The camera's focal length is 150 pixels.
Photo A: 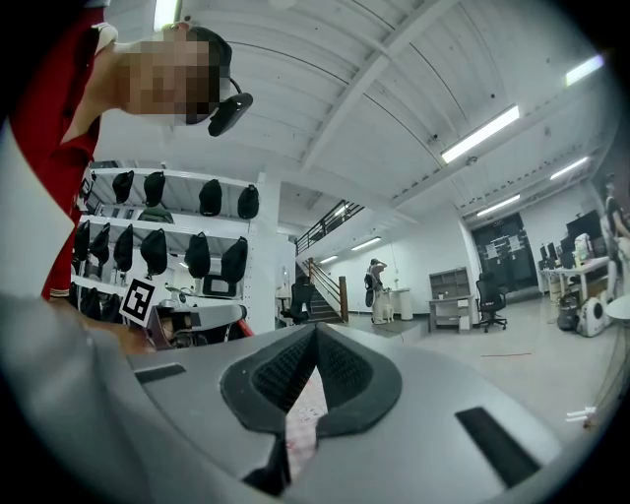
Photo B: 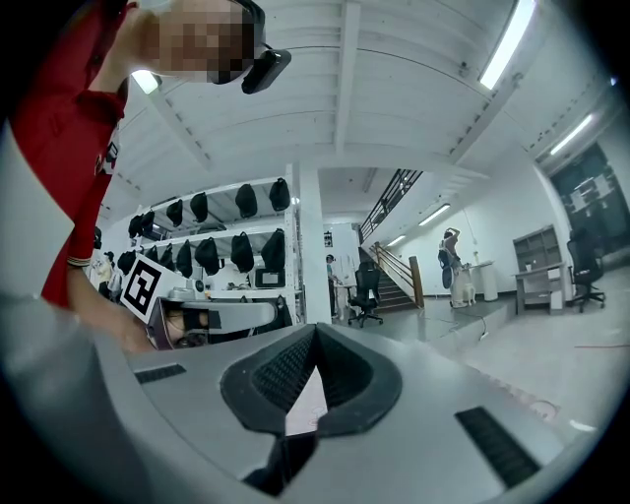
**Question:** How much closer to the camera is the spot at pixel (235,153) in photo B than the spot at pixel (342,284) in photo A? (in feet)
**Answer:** 7.8 feet

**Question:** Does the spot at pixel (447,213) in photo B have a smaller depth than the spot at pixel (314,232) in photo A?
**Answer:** Yes

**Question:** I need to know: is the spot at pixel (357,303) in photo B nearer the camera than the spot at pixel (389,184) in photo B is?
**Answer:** Yes

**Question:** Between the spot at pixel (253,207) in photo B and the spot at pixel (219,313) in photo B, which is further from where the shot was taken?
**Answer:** The spot at pixel (253,207) in photo B

